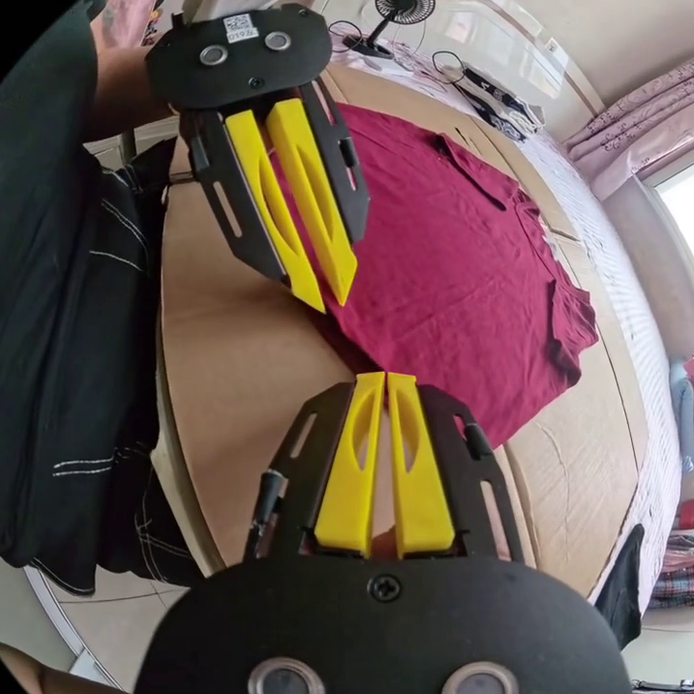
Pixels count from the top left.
Quick one: depth of the point at x=576, y=504? 34 cm
distance the point at x=178, y=346 and the point at x=218, y=345 4 cm
How far off is the point at x=530, y=549 from whoever took this picture? 27 cm
Give the depth of the point at x=543, y=481 relative to the camera. 33 cm
Could you estimate how far the point at x=178, y=346 is from the camera? 25 cm
Tell me the distance from the viewpoint to the point at x=592, y=432. 44 cm
how far the point at x=592, y=432 from the point at x=530, y=549 36 cm
